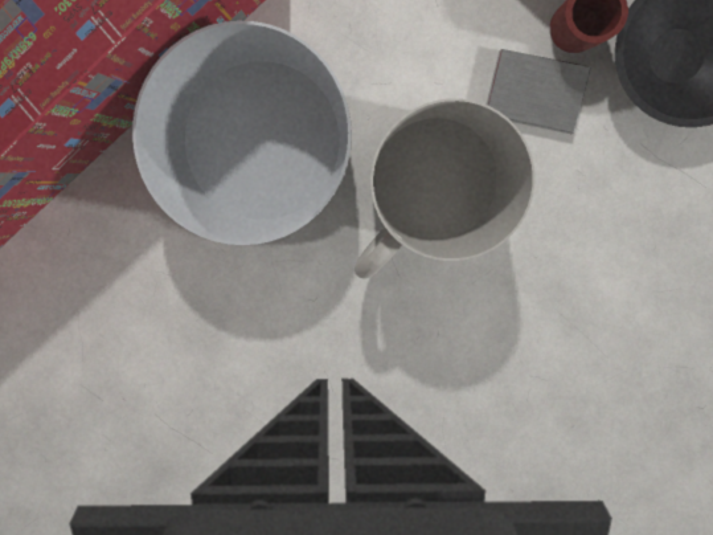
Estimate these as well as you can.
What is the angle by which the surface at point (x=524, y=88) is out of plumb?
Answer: 90°
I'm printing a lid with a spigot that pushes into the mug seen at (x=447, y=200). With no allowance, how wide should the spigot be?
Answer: 0.077m
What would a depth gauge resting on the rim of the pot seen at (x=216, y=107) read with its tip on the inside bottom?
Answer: 0.063m
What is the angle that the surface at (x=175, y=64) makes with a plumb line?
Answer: 2°
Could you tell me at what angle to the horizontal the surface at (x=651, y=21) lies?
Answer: 41°
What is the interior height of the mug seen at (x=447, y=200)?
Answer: 0.078m
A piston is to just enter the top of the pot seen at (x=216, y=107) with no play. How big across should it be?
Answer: 0.115m
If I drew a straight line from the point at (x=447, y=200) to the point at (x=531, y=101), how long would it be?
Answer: 0.077m
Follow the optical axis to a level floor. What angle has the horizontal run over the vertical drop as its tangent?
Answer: 9°
